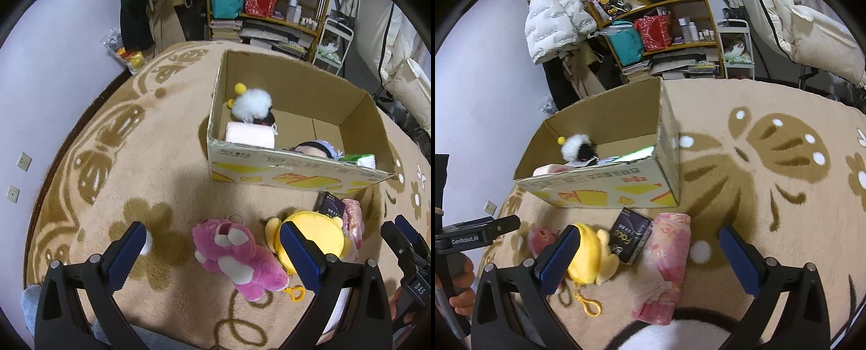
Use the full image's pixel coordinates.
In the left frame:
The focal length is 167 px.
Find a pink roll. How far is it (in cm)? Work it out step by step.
Position in the image: (250, 134)
Endpoints: (225, 131), (274, 138)
Apparent size = √((274 - 225)² + (138 - 131)²) = 49 px
Real size ≈ 5.0 cm
Distance = focal length · real size / apparent size = 167 · 5.0 / 49 = 17.0 cm
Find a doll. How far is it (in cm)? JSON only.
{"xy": [318, 150], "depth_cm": 17.6}
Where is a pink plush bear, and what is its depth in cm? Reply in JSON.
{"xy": [237, 258], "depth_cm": 15.2}
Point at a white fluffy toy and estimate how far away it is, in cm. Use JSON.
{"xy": [251, 103], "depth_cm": 20.8}
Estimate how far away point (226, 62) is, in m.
0.18
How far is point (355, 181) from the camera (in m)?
0.16
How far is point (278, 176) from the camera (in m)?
0.18
